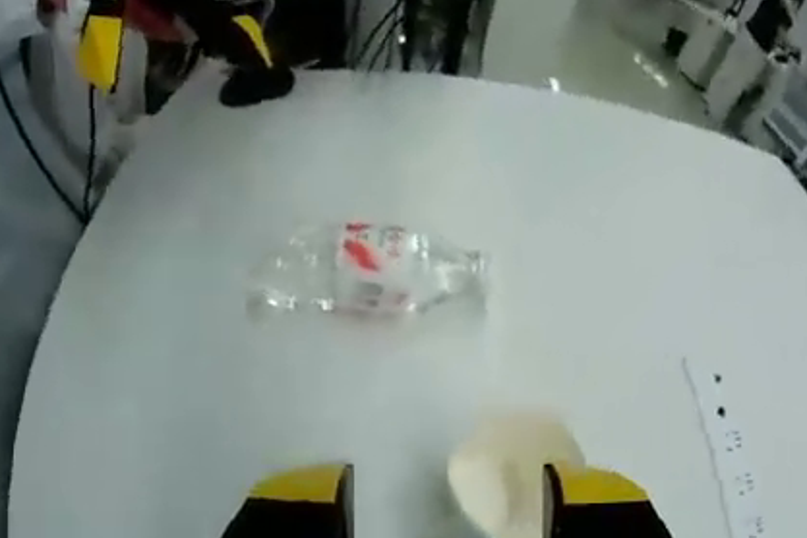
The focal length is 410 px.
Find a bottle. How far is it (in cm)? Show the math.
Pixel: (370, 269)
Opposite edges: (367, 223), (367, 314)
Span in the image = 314 - 223 = 91 px
Real span: about 6.2 cm
Depth = focal length * real span / span in the image = 410 * 6.2 / 91 = 27.9 cm
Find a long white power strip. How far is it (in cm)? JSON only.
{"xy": [718, 418], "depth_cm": 27.9}
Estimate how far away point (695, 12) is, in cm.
287.7
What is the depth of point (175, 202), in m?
0.339
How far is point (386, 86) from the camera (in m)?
0.510
